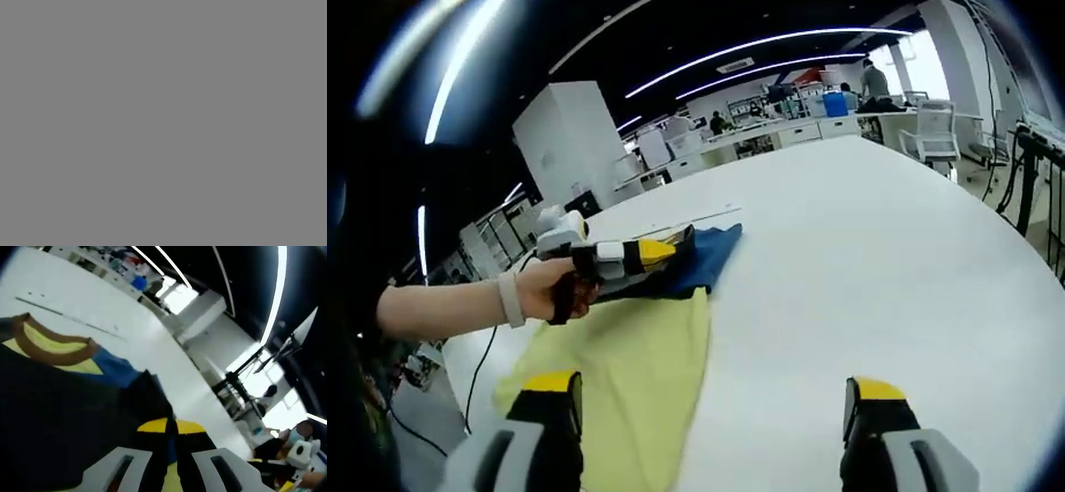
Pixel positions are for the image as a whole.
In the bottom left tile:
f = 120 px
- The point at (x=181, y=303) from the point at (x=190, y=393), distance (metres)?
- 5.086 metres
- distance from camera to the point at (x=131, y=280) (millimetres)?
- 1900 millimetres
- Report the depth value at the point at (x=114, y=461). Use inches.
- 2.0 inches
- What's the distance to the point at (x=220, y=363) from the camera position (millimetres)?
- 4053 millimetres
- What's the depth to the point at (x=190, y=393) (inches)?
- 12.8 inches
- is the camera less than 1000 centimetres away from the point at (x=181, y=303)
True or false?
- True
